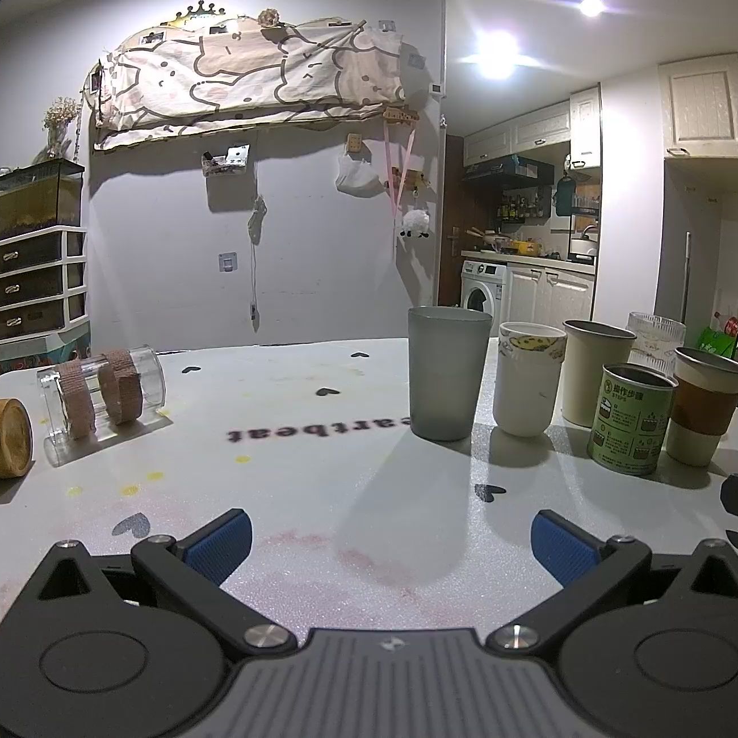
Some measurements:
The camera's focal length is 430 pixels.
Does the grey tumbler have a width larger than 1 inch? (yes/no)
Yes.
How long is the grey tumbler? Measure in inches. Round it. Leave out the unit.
5
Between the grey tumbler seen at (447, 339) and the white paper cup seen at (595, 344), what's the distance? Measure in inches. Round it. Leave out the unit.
6
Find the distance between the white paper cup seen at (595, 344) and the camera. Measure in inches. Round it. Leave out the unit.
15
